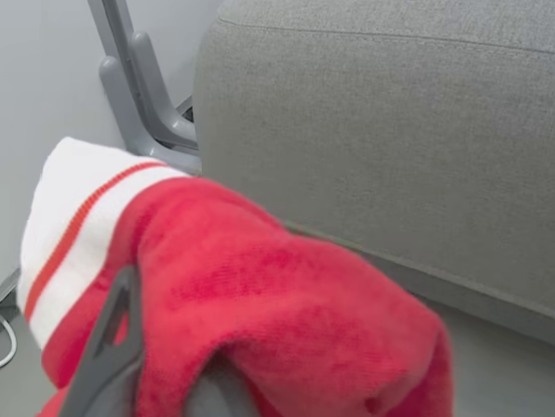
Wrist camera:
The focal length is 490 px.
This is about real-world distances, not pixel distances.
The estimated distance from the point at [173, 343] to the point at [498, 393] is 21.7 inches.
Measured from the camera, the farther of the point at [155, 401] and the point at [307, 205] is the point at [307, 205].
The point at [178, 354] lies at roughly 2.7 inches from the camera.
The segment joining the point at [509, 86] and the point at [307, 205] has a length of 8.4 inches.
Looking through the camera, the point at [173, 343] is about 2.8 inches away.
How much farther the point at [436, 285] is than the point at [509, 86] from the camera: 5.7 inches.
